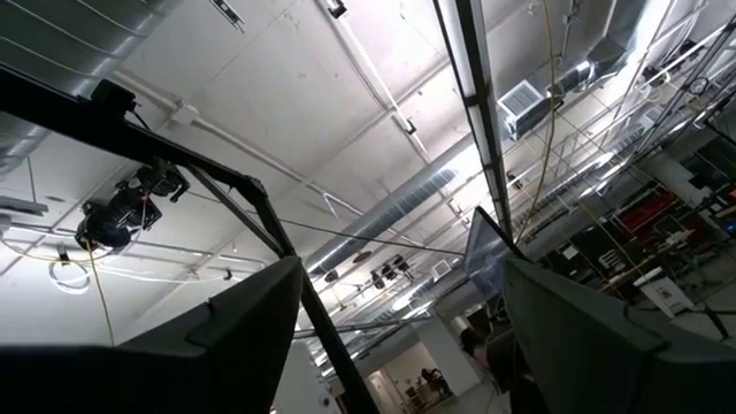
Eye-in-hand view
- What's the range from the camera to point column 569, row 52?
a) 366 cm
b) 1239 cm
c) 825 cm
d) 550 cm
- a)
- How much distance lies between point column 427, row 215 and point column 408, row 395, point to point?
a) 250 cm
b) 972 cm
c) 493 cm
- a)
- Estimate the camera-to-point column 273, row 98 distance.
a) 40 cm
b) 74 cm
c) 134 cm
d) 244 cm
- d)
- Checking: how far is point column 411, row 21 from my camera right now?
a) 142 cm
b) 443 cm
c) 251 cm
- c)
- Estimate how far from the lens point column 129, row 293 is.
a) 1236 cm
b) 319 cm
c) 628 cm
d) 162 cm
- b)
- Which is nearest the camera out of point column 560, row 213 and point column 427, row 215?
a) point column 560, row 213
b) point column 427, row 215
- b)
